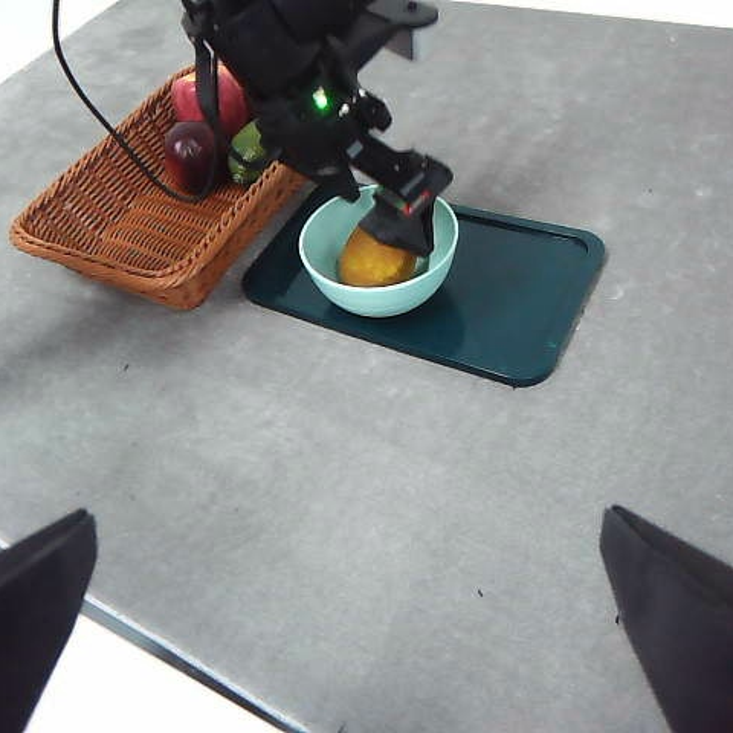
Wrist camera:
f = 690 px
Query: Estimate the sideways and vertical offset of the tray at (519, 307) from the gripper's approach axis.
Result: right 131 mm, down 77 mm
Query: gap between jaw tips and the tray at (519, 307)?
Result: 428 mm
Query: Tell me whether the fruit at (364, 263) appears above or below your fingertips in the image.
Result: above
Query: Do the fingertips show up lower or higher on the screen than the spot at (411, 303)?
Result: lower
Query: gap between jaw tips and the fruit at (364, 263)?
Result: 407 mm
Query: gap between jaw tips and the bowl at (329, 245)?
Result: 438 mm
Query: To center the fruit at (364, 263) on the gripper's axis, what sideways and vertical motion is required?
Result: right 12 mm, down 44 mm
